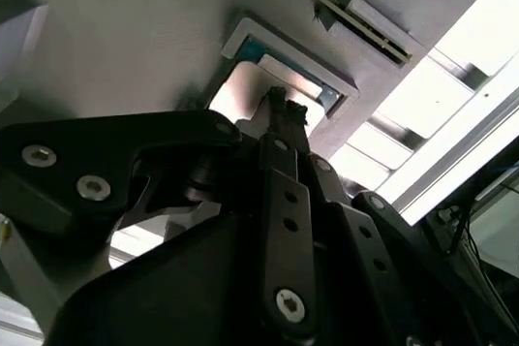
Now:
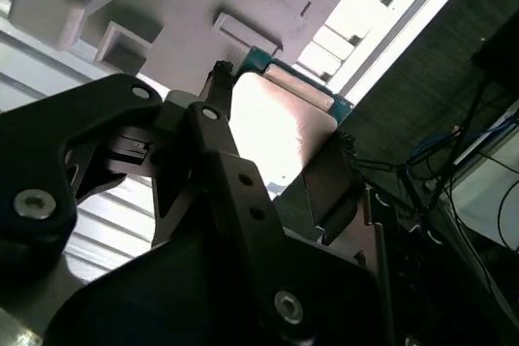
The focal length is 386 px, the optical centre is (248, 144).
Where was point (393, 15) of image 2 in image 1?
[484, 105]
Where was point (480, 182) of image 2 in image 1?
[501, 216]
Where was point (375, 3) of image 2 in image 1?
[453, 88]
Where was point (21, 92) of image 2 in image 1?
out of view
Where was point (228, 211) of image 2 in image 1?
on the gripper
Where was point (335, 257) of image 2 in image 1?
on the gripper
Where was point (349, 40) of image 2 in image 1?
[403, 142]
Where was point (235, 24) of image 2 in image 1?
hidden
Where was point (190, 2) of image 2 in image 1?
[133, 90]
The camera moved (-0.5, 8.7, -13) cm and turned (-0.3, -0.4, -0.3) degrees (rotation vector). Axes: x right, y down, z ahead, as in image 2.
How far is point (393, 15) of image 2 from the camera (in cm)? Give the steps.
Match in image 1: (484, 105)
Lens distortion: small
Without the rotation = (484, 105) rotated by (0.3, 0.4, 0.3) degrees = (488, 104)
Shift in x = 488 − 393 = 95 px
Pixels from centre = 488 − 248 = 240 px
Depth = (focal length × move right − pixels from centre × move ahead) ÷ shift = (386 × (-0.5) − 240 × (-13)) ÷ 95 = (-193 − (-3120)) ÷ 95 = 2927 ÷ 95 = 30.8 cm
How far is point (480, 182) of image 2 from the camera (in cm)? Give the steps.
Match in image 1: (501, 216)
Lens distortion: small
Without the rotation = (501, 216) rotated by (0.3, 0.4, 0.3) degrees = (504, 216)
Shift in y = 216 − 182 = 34 px
Pixels from centre = 216 − 144 = 72 px
Depth = (focal length × move down − pixels from centre × move ahead) ÷ shift = (386 × 8.7 − 72 × (-13)) ÷ 34 = (3358.2 − (-936)) ÷ 34 = 4294.2 ÷ 34 = 126.3 cm
